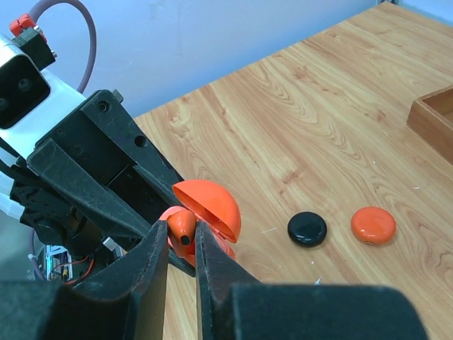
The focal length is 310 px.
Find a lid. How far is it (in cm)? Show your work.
Pixel: (204, 197)
Edge pixels: (184, 180), (240, 226)
Apparent size = sqrt((240 - 184)^2 + (226 - 180)^2) = 72 px
Physical size: about 3.8 cm
Depth = focal length * physical size / apparent size = 310 * 3.8 / 72 = 16.4 cm
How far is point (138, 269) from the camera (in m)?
0.09
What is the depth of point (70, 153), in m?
0.20
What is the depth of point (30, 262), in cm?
51.3
